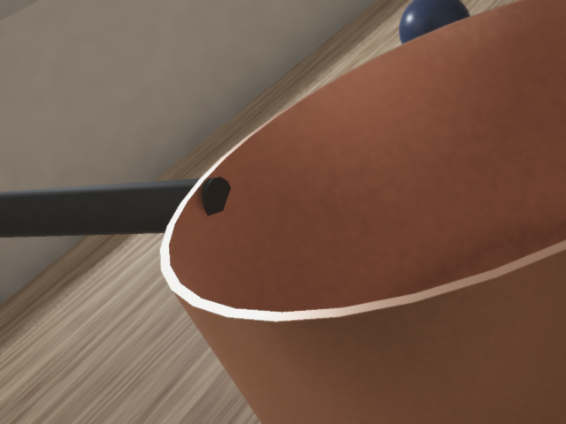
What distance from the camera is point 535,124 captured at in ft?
1.065

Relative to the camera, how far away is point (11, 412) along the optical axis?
17.89 inches

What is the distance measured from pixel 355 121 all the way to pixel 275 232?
64 mm

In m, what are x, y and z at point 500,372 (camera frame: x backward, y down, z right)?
(-0.157, 0.034, 0.047)

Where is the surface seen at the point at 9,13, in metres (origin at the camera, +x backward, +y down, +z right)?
(-3.217, -0.871, -1.201)

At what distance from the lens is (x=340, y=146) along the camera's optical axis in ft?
1.089

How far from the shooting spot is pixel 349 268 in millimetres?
343

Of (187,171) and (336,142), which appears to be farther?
(187,171)

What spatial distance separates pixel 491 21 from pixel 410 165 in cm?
7.3

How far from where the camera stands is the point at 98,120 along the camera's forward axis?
2.422 ft

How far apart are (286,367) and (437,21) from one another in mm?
492

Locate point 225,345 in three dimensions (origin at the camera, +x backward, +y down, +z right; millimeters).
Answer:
(-198, 36, -16)

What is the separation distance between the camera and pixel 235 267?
11.39 inches

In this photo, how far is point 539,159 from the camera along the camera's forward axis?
0.333 meters

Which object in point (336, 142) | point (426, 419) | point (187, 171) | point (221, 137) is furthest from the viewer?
point (221, 137)

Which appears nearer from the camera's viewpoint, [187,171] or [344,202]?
[344,202]

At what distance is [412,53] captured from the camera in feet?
1.061

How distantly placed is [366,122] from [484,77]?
0.055 metres

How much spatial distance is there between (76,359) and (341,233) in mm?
229

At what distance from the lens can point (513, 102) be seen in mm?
323

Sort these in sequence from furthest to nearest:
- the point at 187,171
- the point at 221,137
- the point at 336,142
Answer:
the point at 221,137
the point at 187,171
the point at 336,142

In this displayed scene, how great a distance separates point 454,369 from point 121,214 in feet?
0.586
